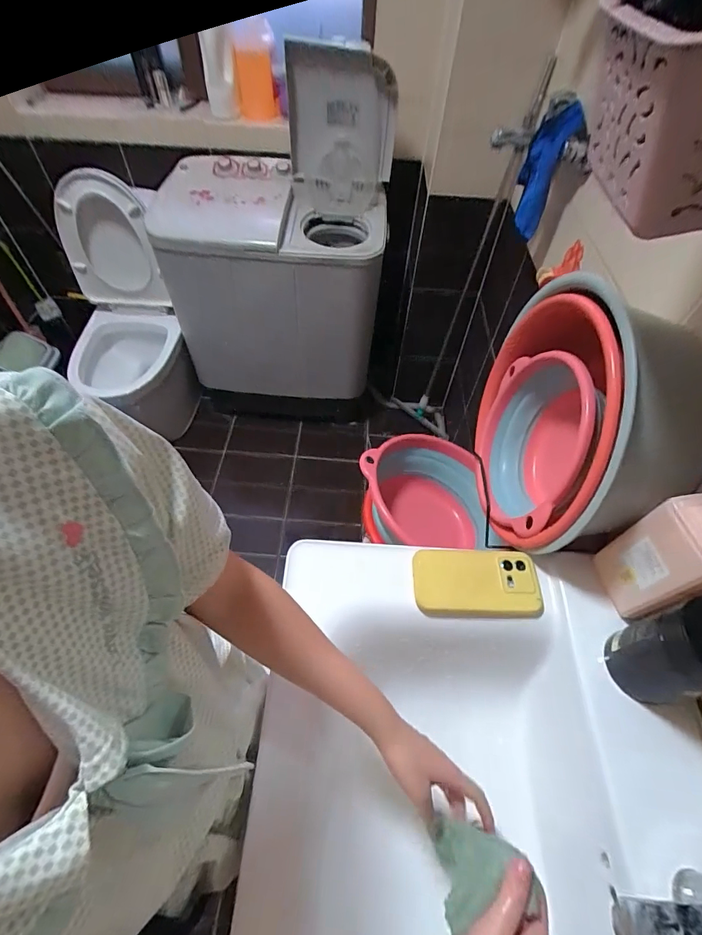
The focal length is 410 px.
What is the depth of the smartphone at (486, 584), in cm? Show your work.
Edges: (412, 585), (540, 585)
Real span across the view ~ 17.4 cm
Span in pixels = 540 - 412 = 128 px
Distance from the camera = focal length * real span / span in pixels = 410 * 17.4 / 128 = 55.7 cm
